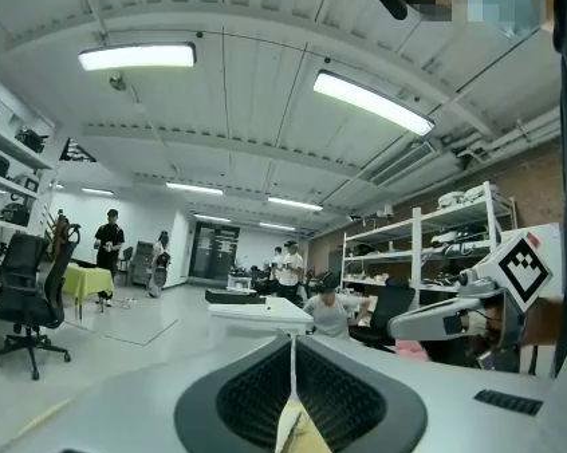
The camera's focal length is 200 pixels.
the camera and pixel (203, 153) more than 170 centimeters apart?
Yes.
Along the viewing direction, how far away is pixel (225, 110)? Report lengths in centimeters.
Approx. 255.6 centimeters.
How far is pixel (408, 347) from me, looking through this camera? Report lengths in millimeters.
Approx. 1366 millimeters.
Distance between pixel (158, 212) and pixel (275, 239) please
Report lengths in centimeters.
Approx. 346.2 centimeters.
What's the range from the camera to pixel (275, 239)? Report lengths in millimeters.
Approx. 5554 millimeters.
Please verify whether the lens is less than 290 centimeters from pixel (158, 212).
No.
